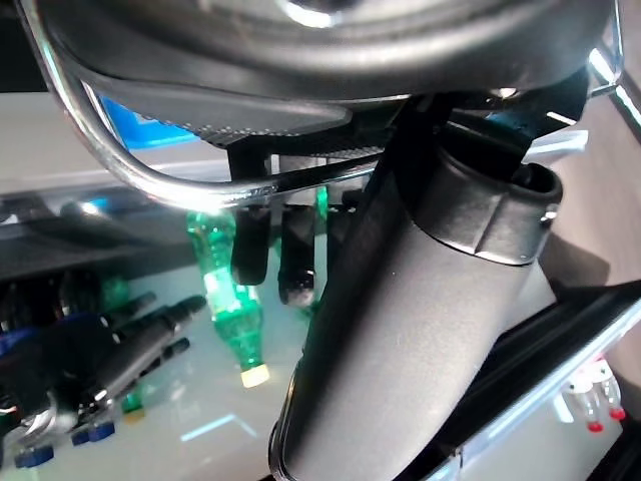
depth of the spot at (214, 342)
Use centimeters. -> I'd say 58.9 centimeters.
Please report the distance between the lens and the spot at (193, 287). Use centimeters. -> 61.1 centimeters from the camera.
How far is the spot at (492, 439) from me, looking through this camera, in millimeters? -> I'd say 438 millimeters.
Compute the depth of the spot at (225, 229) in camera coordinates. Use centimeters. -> The camera is 42.2 centimeters from the spot at (225, 229).
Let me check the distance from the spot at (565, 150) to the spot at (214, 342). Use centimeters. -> About 93.0 centimeters, straight-line.
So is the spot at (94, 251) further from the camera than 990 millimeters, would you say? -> no
